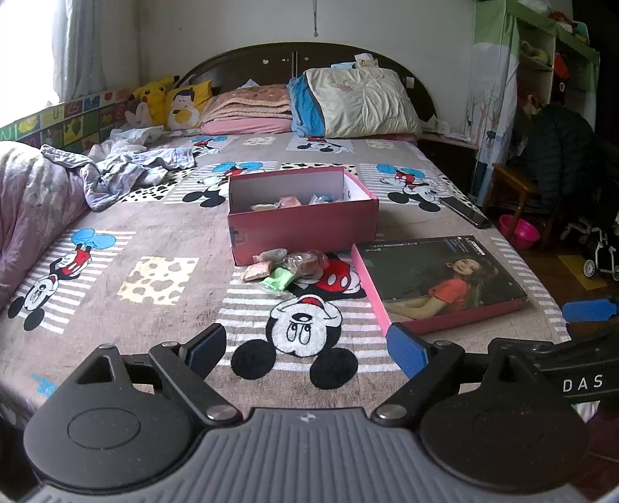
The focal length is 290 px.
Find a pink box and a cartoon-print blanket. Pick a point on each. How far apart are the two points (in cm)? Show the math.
Pink box: pixel (344, 222), depth ≈ 51.6 cm
Cartoon-print blanket: pixel (145, 271), depth ≈ 49.8 cm
Difference in the image plane ≈ 39.1 cm
Depth difference = 51.6 - 49.8 = 1.8 cm
Distance = sqrt(difference in the image plane^2 + depth difference^2) = sqrt(39.1^2 + 1.8^2) = 39.1 cm
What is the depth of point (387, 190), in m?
0.806
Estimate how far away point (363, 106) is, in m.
1.302
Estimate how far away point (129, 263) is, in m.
0.517
